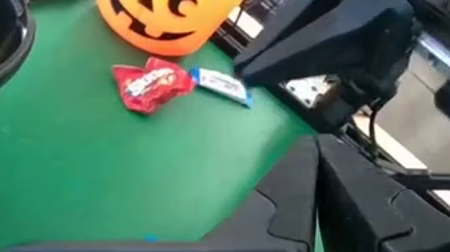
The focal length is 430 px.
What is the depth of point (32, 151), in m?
0.342
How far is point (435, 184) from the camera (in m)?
0.635
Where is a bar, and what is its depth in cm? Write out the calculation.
Position in the image: (219, 87)
Edges: (189, 70), (251, 96)
Size in the image = sqrt((251 - 189)^2 + (96 - 70)^2) = 67 px
Physical size ≈ 9.4 cm
Depth = focal length * physical size / size in the image = 430 * 9.4 / 67 = 60.3 cm
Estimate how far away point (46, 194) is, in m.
0.323
